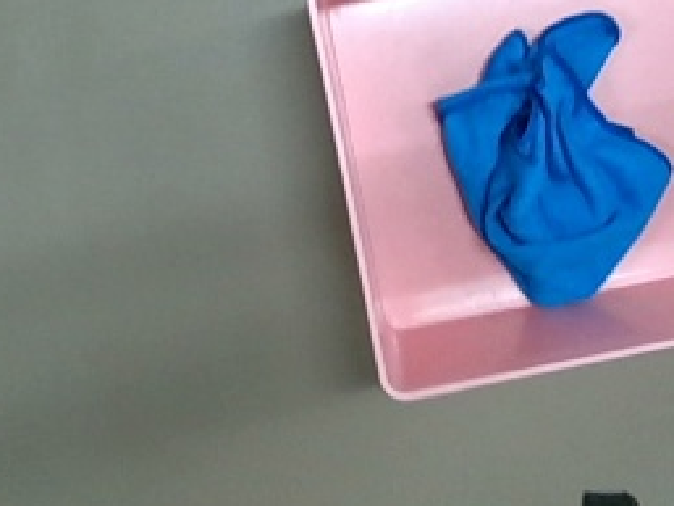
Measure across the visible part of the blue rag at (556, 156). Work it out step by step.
Physical size ≈ 16.5 cm
Edges: (511, 36), (604, 281)
Size in pixels = sqrt((604 - 511)^2 + (281 - 36)^2) = 262 px
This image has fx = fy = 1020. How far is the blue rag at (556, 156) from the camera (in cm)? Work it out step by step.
Distance from the camera = focal length * physical size / size in pixels = 1020 * 16.5 / 262 = 64.2 cm
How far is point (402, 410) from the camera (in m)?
0.67
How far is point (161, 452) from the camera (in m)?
0.67
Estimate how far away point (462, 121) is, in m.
0.63
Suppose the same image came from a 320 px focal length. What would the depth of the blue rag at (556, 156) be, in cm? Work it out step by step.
Distance from the camera = focal length * physical size / size in pixels = 320 * 16.5 / 262 = 20.2 cm
